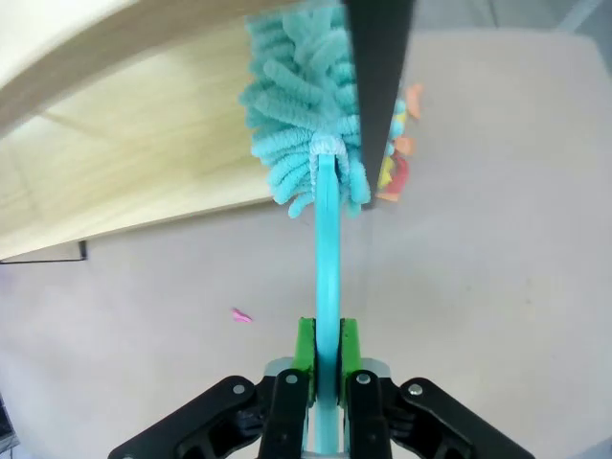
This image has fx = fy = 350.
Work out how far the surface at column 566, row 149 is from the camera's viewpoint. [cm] Looks like 30.1cm.
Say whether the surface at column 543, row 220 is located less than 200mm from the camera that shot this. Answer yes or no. No.
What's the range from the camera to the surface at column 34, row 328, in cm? It's roughly 50.7cm from the lens.
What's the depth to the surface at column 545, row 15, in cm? The camera is 30.0cm from the surface at column 545, row 15.
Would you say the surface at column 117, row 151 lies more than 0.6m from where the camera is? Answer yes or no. No.
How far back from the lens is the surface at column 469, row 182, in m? Estimated at 0.332m.
